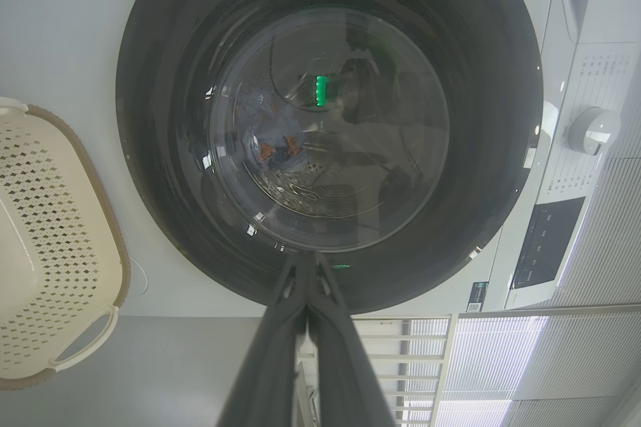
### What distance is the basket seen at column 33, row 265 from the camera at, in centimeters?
42.8

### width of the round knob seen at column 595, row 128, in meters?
0.051

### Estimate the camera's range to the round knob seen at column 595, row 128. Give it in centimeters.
32.7

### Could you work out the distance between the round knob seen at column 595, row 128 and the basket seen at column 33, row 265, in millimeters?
802

